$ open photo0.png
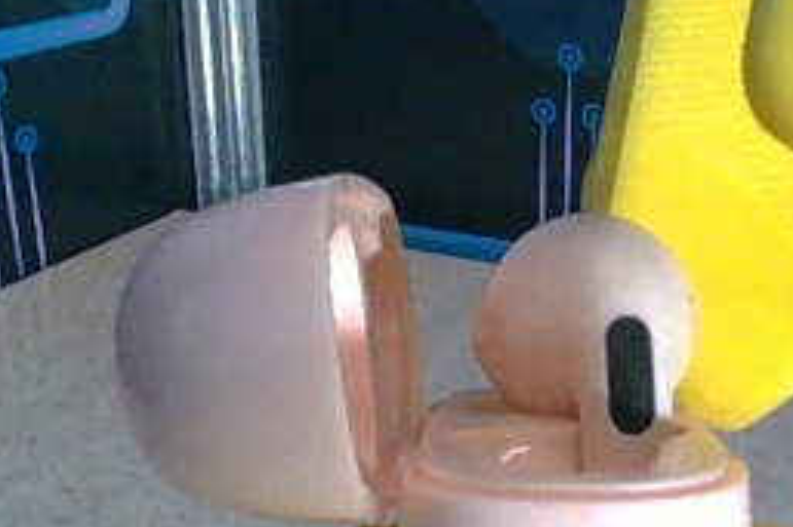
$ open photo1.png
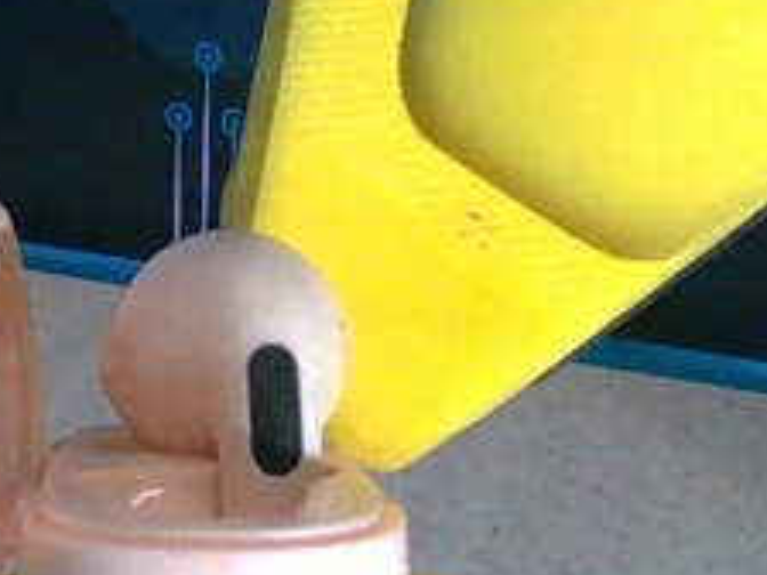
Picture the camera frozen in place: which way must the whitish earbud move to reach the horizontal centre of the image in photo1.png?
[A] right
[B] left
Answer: A
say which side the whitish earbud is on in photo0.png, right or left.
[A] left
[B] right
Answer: B
